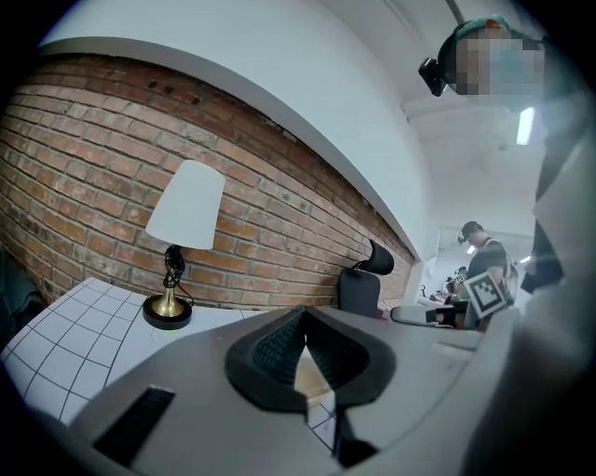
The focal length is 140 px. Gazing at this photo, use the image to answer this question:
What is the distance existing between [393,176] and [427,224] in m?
1.984

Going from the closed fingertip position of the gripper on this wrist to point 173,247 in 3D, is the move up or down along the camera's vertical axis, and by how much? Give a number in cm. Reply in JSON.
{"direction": "up", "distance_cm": 3.0}

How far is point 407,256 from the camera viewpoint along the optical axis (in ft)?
5.522

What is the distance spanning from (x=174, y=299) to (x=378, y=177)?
3.223 feet

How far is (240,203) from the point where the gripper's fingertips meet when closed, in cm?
42.3

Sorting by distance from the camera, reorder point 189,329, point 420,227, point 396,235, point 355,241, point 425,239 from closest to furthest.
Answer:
point 189,329, point 355,241, point 396,235, point 420,227, point 425,239

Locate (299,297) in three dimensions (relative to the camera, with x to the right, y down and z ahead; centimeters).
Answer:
(-0.1, 28.3, 63.0)

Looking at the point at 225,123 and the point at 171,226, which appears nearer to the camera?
the point at 171,226

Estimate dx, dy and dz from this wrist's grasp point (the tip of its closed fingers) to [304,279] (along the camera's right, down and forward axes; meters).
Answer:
(0.017, 0.140, 0.527)

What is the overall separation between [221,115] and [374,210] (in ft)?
3.405

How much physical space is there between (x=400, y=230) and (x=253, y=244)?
1.178 metres

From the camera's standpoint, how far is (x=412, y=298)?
6.236 feet

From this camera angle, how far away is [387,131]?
2.405 ft

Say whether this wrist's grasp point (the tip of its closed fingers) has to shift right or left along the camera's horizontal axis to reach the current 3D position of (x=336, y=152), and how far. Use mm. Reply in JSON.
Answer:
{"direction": "right", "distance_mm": 138}

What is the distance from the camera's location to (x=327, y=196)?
65.9 cm

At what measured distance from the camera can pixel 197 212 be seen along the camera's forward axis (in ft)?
0.821

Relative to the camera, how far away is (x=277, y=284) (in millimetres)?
554

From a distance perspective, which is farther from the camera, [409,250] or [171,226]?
[409,250]

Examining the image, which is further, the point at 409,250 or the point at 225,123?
the point at 409,250

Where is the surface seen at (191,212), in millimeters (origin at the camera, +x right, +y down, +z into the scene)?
(-216, -51, 238)

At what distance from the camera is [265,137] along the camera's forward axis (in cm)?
45.2

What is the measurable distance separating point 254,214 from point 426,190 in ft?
8.573

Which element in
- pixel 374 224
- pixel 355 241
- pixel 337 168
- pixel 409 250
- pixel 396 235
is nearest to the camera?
pixel 337 168

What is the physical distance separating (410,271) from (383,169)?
6.985 ft

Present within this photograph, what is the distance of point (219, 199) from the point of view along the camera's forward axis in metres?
0.306

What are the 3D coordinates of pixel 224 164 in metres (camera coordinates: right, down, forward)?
(-0.240, -0.239, 0.392)

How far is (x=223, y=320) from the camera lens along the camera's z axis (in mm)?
355
